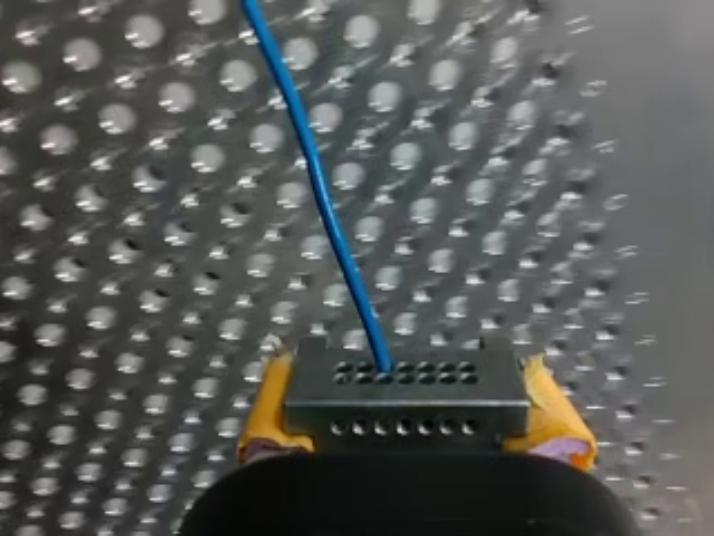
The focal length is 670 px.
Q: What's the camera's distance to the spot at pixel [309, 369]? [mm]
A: 118
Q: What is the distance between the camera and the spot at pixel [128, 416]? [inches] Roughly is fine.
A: 10
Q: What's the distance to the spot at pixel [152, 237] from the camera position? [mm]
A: 229
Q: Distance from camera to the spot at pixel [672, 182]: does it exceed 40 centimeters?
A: no
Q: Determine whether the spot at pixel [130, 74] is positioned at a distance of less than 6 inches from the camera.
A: no
